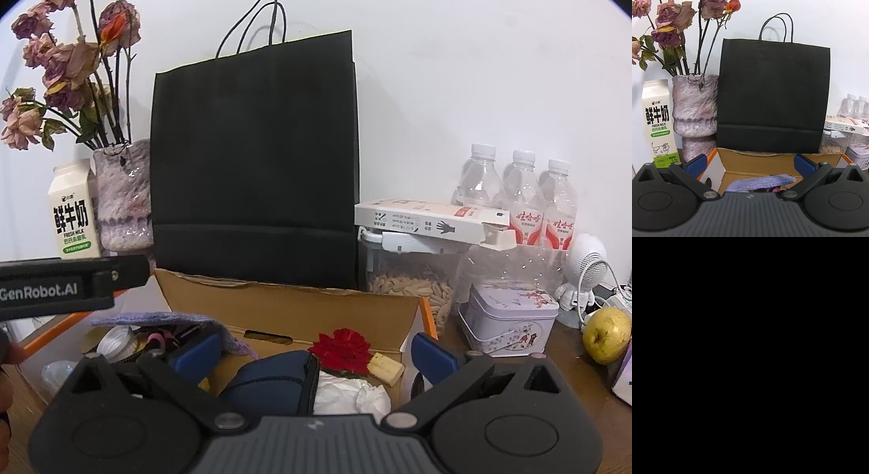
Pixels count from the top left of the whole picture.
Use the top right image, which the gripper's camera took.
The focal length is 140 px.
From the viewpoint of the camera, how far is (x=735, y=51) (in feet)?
0.894

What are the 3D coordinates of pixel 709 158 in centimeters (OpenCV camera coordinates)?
(-8.4, 8.2, 25.9)

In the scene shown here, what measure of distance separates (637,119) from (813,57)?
0.664 m

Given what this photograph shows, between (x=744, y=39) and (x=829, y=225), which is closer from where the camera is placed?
(x=829, y=225)

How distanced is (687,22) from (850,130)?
1.442 feet

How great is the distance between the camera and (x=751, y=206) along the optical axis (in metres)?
0.050

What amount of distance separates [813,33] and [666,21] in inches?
16.05

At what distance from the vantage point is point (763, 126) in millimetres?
304

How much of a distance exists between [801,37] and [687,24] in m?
0.326

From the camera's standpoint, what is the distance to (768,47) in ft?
0.879

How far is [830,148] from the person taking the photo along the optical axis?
32.4 centimetres

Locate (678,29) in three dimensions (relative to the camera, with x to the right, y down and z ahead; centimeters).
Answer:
(-13.3, -16.5, 18.6)

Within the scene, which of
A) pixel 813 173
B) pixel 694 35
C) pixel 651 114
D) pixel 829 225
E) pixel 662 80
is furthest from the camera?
pixel 694 35

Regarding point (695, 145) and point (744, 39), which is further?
point (695, 145)

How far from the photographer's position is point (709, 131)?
312mm

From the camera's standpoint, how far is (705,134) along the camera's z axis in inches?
12.11

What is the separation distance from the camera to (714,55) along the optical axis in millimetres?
372
